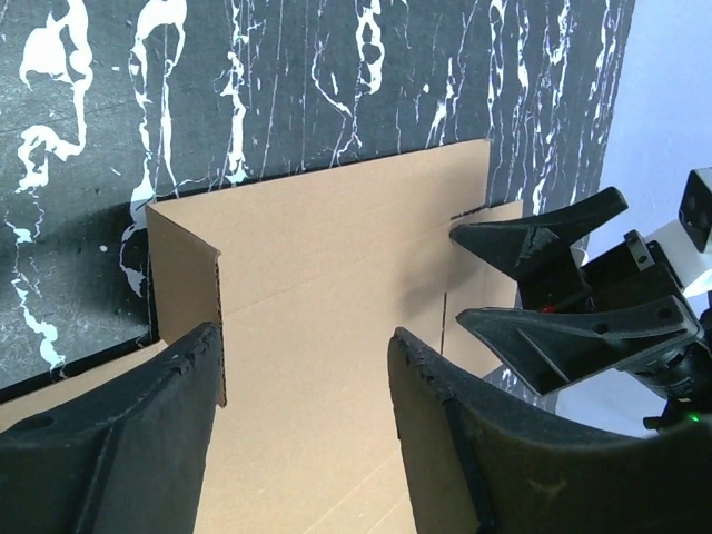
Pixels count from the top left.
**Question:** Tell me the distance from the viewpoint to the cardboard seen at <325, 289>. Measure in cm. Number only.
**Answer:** 28.2

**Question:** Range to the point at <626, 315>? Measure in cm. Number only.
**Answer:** 29.9

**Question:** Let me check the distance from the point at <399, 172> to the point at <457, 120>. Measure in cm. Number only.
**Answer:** 8.1

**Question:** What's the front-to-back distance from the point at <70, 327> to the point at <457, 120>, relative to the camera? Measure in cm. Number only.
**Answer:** 19.2

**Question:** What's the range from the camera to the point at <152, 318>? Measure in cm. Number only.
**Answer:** 19.7

